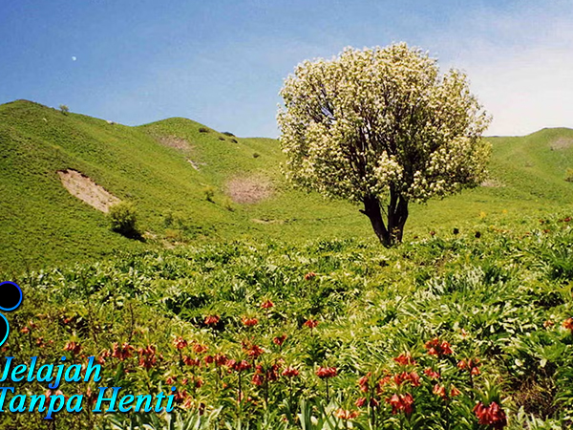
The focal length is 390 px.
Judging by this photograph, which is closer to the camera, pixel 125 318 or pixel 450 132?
pixel 125 318

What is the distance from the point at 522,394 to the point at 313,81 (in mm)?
18916

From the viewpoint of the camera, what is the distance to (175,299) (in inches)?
402

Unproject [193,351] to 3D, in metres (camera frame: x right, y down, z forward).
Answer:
(-1.53, 2.26, 6.54)

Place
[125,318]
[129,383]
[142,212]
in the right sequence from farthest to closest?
[142,212], [125,318], [129,383]

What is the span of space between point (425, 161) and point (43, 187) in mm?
40850

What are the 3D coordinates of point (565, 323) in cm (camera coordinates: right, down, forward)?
(297, 115, 389)

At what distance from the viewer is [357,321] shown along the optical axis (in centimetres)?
759

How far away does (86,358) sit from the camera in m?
6.47

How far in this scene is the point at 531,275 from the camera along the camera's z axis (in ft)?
24.9

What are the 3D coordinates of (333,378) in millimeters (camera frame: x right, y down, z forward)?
(675, 2300, 5383)

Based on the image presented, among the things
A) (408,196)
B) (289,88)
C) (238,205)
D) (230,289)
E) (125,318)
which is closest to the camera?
(125,318)

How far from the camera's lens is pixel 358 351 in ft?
20.1

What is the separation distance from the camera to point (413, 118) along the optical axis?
756 inches

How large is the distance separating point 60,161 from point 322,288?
50.6 m

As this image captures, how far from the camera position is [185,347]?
6148 mm

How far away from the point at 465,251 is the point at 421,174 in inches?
323

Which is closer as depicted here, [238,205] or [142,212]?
[142,212]

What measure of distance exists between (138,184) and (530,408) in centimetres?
5734

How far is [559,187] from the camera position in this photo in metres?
71.9

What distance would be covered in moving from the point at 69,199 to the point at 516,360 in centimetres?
4619

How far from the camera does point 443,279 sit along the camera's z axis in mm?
8434

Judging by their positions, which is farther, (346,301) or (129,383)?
(346,301)
